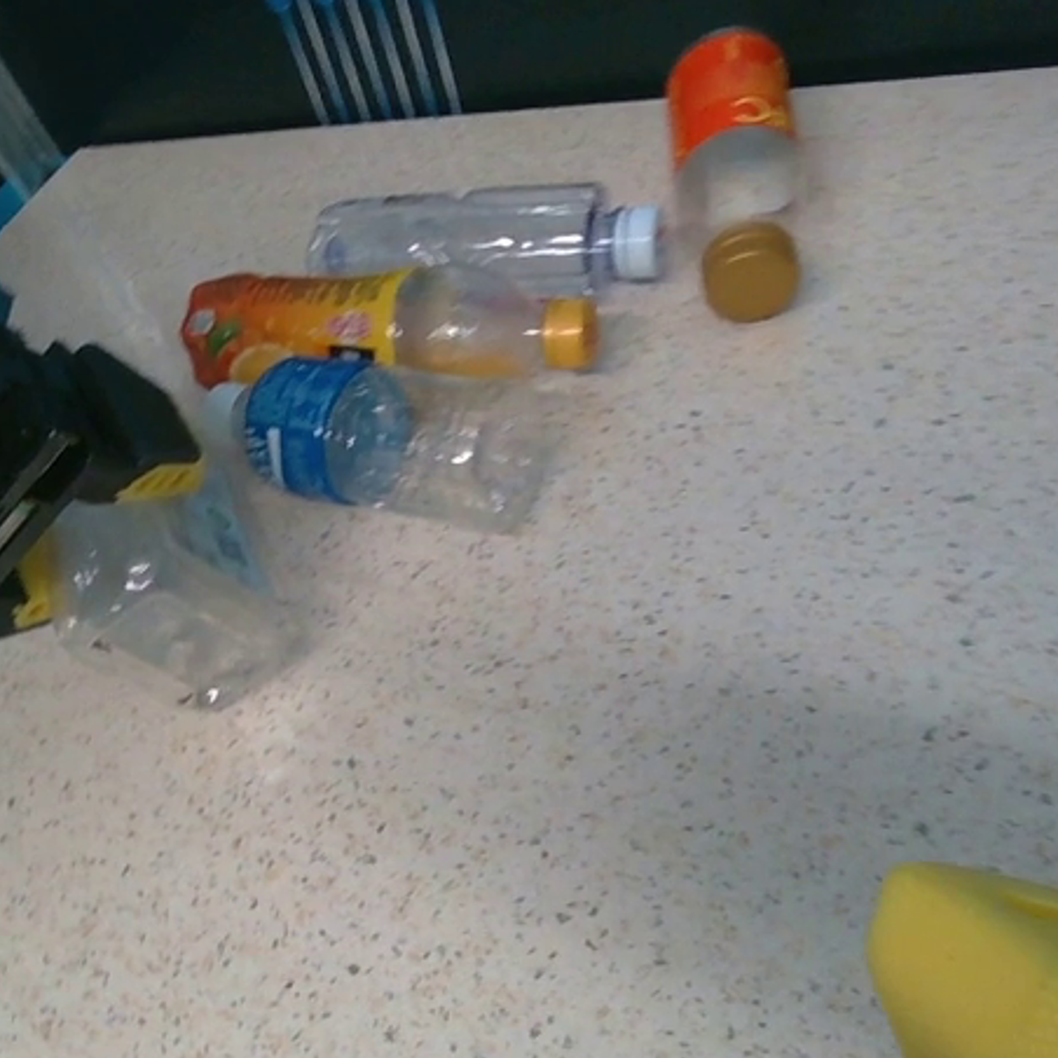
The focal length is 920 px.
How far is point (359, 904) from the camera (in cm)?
31.1
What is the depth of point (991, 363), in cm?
35.9
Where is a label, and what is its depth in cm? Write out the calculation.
Position in the image: (731, 80)
Opposite edges: (667, 104), (788, 90)
Span in pixels = √((788 - 667)² + (104 - 90)²) = 122 px
Physical span ≈ 5.5 cm
Distance = focal length · physical span / span in pixels = 920 · 5.5 / 122 = 41.5 cm
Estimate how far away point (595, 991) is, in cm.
27.2
